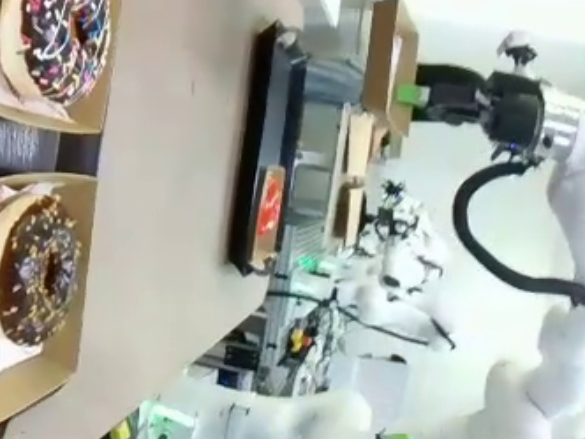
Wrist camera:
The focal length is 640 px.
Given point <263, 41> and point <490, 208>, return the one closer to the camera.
Should be point <263, 41>.
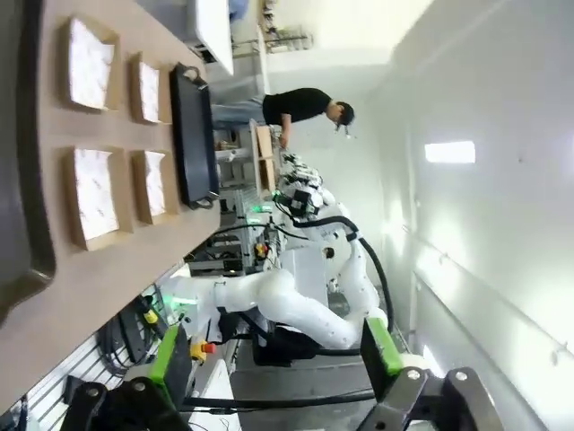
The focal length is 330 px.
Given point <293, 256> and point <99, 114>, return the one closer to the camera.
Should be point <99, 114>.
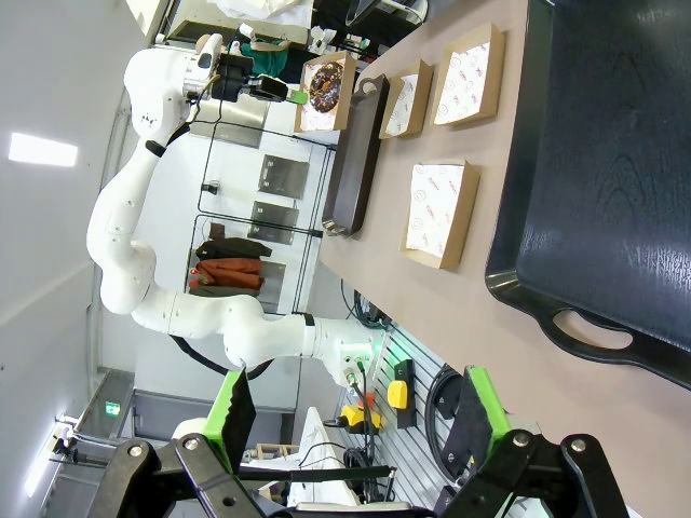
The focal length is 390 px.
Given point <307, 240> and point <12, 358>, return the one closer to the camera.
Should be point <12, 358>.
